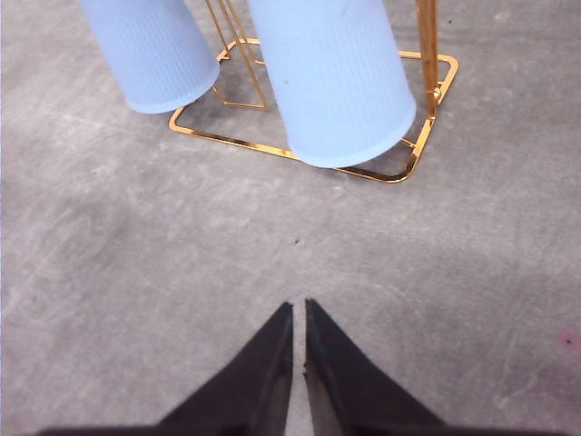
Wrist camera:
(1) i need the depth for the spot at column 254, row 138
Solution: 0.341 m
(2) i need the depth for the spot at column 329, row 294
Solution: 0.248 m
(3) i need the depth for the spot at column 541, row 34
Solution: 0.318 m
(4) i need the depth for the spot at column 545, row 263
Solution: 0.224 m
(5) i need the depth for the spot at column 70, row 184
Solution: 0.373 m
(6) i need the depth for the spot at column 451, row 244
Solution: 0.245 m
